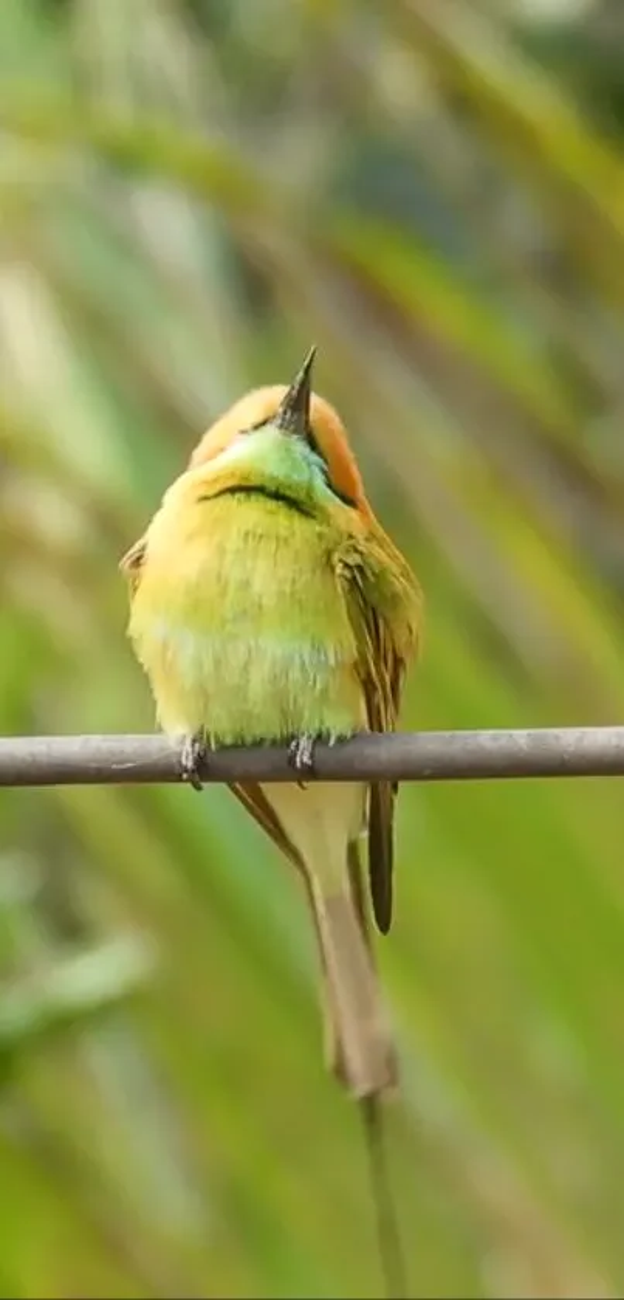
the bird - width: 5.6 cm
